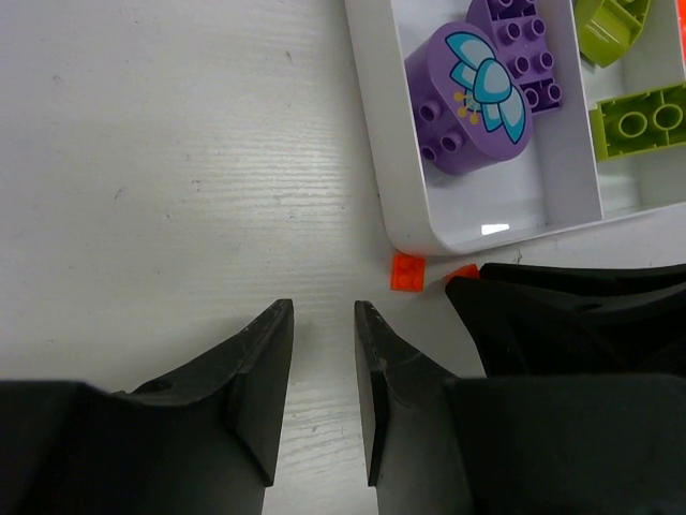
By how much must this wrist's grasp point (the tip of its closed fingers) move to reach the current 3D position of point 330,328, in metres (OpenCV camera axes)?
(-0.001, 0.013, 0.037)

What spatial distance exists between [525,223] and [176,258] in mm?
177

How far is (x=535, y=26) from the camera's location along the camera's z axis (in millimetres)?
203

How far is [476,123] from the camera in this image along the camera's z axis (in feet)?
0.577

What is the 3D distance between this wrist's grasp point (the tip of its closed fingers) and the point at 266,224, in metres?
0.051

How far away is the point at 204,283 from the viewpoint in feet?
0.551

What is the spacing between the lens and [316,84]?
0.187 meters

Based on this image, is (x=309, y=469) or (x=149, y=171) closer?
(x=149, y=171)

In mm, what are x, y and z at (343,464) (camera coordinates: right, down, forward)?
(-1, 90, 187)

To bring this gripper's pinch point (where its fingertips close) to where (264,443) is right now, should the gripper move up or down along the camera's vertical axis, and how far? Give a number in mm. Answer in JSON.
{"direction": "down", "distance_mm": 30}

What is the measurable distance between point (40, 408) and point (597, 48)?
290 millimetres

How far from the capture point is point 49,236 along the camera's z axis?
0.149 m

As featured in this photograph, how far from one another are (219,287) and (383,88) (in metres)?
0.106

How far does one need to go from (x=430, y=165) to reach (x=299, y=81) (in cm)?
7.3

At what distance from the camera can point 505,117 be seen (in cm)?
18.2

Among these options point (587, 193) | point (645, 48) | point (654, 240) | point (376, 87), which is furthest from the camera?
point (654, 240)

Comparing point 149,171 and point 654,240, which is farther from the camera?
point 654,240

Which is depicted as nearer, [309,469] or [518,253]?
[309,469]

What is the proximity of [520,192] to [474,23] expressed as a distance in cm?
8.8

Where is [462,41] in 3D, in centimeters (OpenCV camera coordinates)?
(4.9, -9.3, 17.4)

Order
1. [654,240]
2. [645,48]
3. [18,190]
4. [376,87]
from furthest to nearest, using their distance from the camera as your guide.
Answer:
[654,240]
[645,48]
[376,87]
[18,190]

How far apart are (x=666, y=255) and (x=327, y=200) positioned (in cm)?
23.5

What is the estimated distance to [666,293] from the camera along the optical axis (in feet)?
0.358

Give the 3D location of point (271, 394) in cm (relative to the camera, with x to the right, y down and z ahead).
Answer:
(-2.1, 3.7, 11.9)

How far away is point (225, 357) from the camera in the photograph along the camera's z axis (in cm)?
9.2

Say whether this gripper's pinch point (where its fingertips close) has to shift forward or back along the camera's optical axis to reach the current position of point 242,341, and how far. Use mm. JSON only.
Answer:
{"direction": "back", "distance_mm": 47}

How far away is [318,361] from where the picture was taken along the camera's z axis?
0.184 meters
